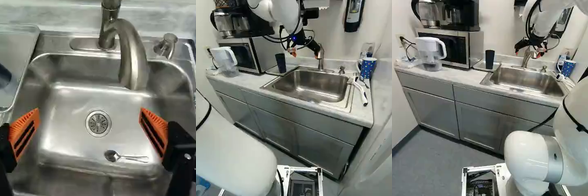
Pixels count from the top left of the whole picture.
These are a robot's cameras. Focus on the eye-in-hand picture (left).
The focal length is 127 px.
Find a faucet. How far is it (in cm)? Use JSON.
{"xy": [132, 56], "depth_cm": 20.5}
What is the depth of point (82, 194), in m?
0.340
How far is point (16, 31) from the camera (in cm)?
49.2
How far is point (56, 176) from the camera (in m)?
0.432
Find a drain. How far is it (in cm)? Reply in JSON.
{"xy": [99, 122], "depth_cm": 56.9}
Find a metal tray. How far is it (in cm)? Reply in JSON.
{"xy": [8, 46], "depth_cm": 47.4}
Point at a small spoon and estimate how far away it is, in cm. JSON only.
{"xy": [126, 157], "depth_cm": 50.0}
